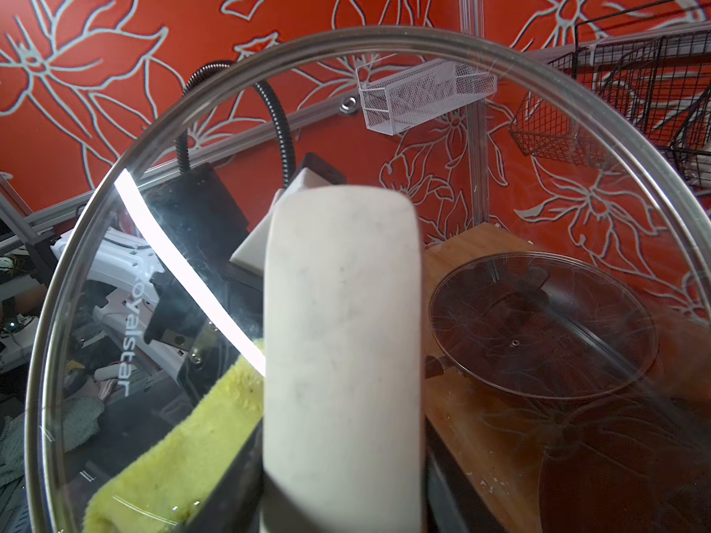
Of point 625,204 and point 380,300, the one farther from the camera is point 625,204.
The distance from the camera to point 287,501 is 6.7 cm.
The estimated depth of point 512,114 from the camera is 71.9 cm.
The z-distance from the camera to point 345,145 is 72.7 cm.
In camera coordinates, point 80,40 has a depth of 48.6 cm.
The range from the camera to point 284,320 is 7.1 cm.
